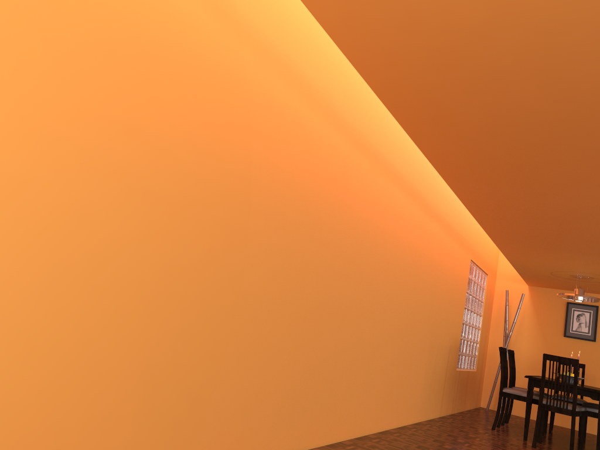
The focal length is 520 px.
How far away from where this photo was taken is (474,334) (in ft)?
21.1

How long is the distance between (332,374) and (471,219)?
335 cm

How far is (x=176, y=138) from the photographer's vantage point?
6.11ft

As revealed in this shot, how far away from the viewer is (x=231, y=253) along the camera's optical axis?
85.6 inches

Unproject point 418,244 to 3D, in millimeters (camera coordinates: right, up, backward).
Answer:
(969, -156, -4264)

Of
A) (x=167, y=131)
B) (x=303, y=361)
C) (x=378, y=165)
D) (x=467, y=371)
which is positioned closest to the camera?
(x=167, y=131)

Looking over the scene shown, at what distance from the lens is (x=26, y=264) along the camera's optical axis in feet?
4.65

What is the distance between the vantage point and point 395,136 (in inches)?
144

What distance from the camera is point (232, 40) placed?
2089mm

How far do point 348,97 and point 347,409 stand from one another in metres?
1.93

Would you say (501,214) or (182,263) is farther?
(501,214)

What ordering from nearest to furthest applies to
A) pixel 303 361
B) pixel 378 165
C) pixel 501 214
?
pixel 303 361 → pixel 378 165 → pixel 501 214

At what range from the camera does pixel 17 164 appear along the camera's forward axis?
1.38 m

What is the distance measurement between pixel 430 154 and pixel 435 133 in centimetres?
32

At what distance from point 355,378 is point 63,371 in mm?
2197

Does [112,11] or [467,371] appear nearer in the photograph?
[112,11]

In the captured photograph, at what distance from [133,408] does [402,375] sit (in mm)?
2810

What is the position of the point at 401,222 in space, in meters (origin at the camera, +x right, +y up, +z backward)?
(0.76, 0.02, -3.90)

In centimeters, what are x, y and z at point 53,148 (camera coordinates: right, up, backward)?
(-69, 21, -146)

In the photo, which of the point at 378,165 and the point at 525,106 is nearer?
the point at 525,106

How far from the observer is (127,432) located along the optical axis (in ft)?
5.78

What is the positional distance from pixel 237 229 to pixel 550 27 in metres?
1.36

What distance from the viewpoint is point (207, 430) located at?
6.96ft
